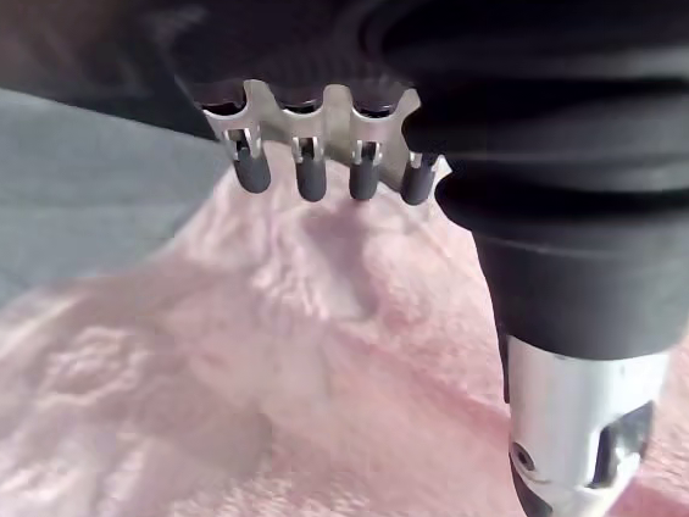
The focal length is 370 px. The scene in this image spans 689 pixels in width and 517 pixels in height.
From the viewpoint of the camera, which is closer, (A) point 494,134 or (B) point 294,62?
(A) point 494,134

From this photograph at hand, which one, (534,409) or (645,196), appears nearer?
(645,196)

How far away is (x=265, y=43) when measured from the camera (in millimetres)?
81

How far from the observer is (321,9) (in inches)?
2.60

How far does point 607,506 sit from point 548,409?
3.0 cm

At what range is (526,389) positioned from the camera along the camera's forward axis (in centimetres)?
7.9

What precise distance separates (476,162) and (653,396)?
6.1cm

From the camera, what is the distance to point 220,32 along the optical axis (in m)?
0.080

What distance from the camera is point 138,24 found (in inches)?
9.32

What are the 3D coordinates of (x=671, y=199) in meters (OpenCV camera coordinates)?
(0.045, -0.008, 0.052)

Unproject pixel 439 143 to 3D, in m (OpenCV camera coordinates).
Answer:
(0.016, -0.020, 0.064)

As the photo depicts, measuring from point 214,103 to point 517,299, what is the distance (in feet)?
0.338

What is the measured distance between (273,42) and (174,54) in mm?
28

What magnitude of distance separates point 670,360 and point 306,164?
0.191 m

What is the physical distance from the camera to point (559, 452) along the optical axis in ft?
0.265

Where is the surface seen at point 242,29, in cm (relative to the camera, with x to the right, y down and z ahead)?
(-2.1, -4.8, 7.8)

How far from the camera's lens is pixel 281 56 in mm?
84

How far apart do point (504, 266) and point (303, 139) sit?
0.355 ft

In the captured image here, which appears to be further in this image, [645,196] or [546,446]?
[546,446]

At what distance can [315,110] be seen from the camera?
13.4 centimetres

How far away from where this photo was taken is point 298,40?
0.077 meters
